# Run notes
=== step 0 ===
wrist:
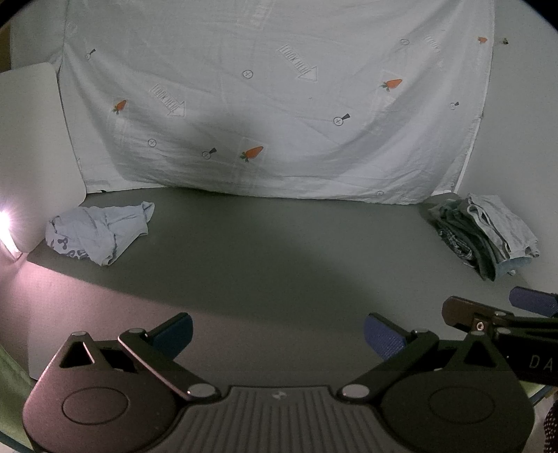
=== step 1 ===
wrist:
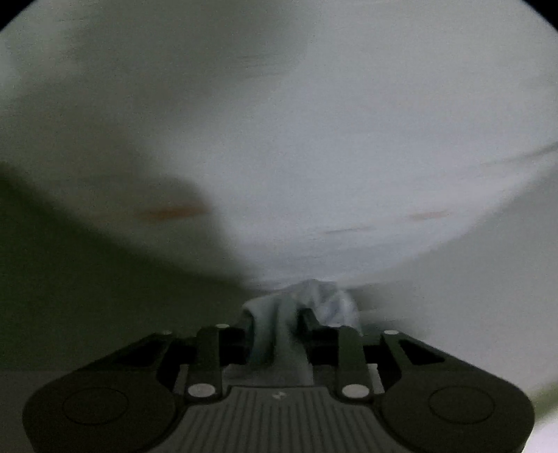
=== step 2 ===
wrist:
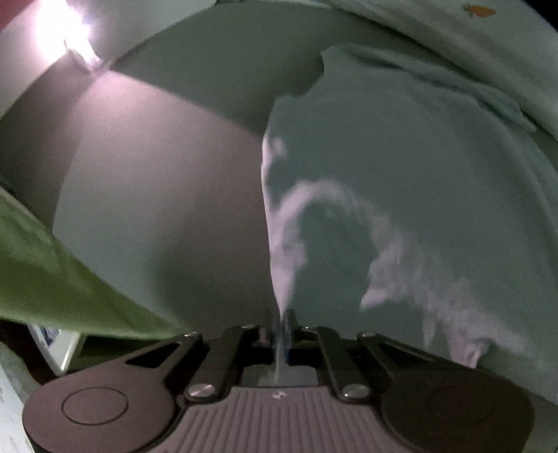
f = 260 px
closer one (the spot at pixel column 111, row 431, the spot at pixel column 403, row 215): spot at pixel column 111, row 431
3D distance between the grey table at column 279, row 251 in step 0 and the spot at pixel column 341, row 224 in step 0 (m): 0.235
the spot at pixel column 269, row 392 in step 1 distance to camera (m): 0.057
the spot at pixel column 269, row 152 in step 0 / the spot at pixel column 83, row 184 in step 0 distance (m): 0.719
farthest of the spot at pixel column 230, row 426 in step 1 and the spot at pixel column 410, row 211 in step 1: spot at pixel column 410, row 211 in step 1
